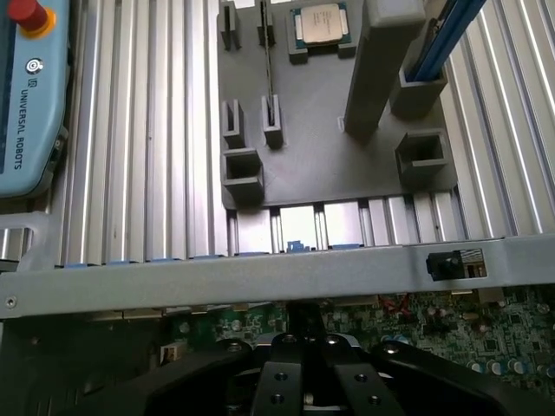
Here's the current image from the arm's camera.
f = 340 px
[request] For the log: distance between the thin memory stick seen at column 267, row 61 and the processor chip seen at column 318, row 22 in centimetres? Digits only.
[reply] 6.6
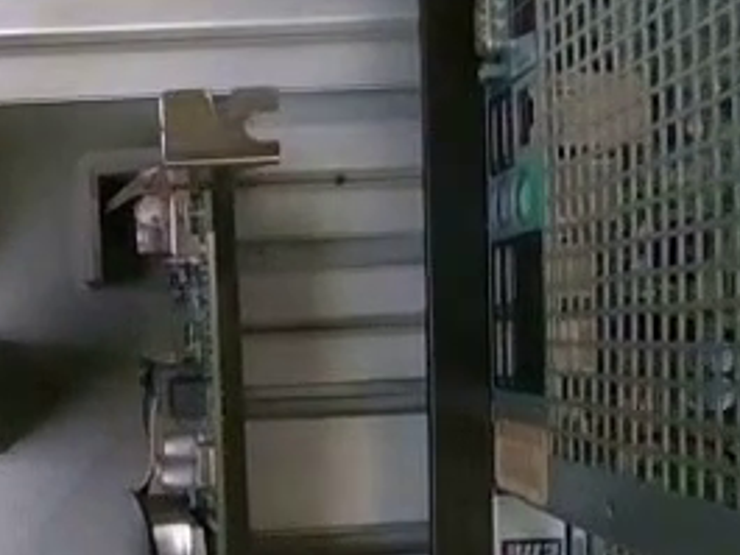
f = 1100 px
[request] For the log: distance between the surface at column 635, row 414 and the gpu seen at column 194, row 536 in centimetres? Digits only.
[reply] 8.7
